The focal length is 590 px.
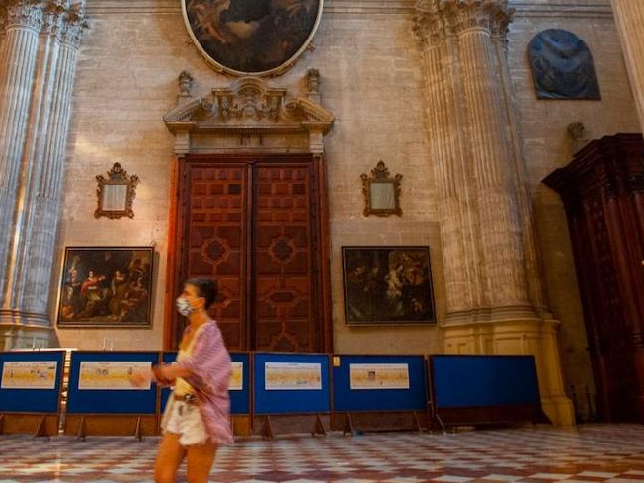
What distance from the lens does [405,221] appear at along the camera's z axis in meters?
12.0

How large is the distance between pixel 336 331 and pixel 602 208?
5171 millimetres

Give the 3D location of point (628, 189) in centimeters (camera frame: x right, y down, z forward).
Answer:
(502, -88, 995)

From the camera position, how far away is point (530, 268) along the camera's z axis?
11.0 m

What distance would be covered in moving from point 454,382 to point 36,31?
1048 centimetres

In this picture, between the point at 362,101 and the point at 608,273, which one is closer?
the point at 608,273

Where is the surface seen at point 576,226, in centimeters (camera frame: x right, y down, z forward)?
(485, -31, 1161)

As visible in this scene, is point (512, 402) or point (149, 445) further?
point (512, 402)

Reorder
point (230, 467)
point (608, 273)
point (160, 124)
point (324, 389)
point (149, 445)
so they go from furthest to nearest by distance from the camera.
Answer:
1. point (160, 124)
2. point (608, 273)
3. point (324, 389)
4. point (149, 445)
5. point (230, 467)

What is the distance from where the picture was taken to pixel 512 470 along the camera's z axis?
493 centimetres

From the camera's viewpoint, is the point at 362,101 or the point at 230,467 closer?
the point at 230,467

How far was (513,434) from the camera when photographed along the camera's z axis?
8.39m

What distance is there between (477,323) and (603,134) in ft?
16.9

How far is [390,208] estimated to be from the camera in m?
12.1

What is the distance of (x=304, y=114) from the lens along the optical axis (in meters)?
12.4

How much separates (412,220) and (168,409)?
10121mm

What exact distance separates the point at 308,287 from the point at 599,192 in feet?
18.0

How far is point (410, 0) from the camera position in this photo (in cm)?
1349

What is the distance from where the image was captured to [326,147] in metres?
12.4

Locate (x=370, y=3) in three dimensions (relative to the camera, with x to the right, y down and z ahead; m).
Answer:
(1.12, -5.53, 13.49)

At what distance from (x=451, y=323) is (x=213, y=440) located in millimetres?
9344

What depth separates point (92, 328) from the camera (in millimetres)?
11049

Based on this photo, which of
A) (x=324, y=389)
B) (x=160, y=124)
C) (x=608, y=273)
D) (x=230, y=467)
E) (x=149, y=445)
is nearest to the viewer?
(x=230, y=467)
